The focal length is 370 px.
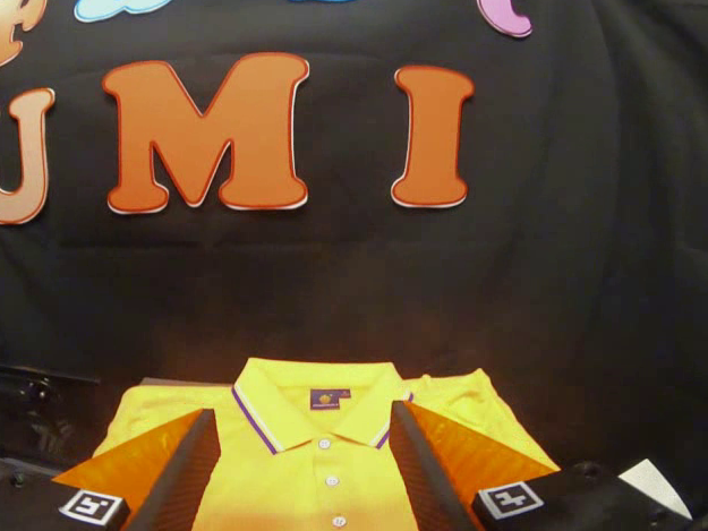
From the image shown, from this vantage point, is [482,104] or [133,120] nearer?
[133,120]

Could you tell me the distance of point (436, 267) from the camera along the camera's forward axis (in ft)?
2.486

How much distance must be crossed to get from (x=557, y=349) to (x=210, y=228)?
998mm

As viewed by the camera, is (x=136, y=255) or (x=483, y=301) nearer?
(x=136, y=255)

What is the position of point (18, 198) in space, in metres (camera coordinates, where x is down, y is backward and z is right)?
(-0.163, -0.519, -0.712)

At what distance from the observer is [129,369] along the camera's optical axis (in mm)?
708

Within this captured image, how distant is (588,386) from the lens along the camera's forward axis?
101.0 centimetres

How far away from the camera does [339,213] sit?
2.221ft

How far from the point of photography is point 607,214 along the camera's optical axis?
0.819 m

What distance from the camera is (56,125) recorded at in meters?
0.489

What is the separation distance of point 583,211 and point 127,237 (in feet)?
3.485

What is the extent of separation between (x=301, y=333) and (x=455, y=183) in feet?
1.557

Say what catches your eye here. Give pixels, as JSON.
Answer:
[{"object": "dark open lid", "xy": [11, 403]}, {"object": "folded yellow polo shirt", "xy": [310, 521]}]

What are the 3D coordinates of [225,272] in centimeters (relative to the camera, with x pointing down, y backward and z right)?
(1.6, -67.7, -24.6)

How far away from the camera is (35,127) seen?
1.559 feet

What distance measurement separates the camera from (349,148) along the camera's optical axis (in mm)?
637

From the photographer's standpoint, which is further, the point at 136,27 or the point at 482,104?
the point at 482,104

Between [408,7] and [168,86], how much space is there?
1.686ft
